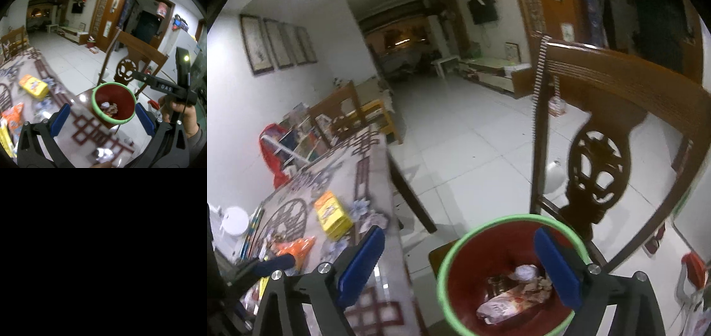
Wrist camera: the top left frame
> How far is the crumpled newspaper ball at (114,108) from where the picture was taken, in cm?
The crumpled newspaper ball at (114,108) is at a depth of 51.3 centimeters.
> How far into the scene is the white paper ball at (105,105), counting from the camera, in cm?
The estimated depth of the white paper ball at (105,105) from the camera is 51.0 centimeters.
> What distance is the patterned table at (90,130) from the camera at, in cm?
In this image, the depth of the patterned table at (90,130) is roughly 18.9 centimeters.
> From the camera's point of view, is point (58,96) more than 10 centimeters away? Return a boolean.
true
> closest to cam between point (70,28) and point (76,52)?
Of point (76,52) and point (70,28), the one nearer the lens is point (76,52).
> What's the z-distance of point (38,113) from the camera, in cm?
Measured from the camera, point (38,113) is 17.2 centimeters away.
